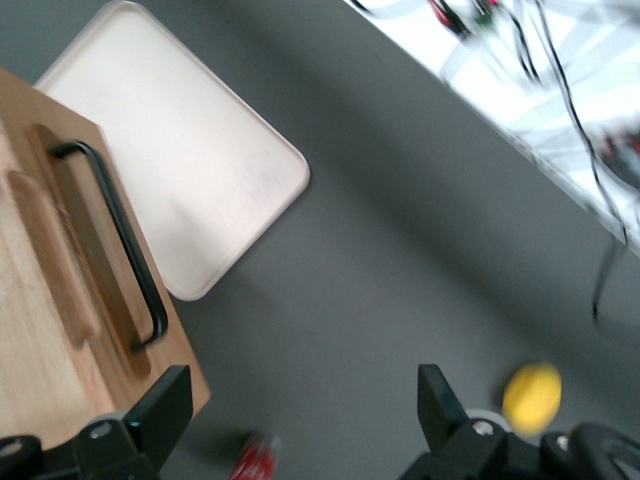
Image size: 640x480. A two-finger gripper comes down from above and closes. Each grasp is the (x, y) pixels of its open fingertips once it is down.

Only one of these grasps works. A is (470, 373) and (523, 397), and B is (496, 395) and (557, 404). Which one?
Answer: B

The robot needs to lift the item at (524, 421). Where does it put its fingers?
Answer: [[497, 381], [540, 428]]

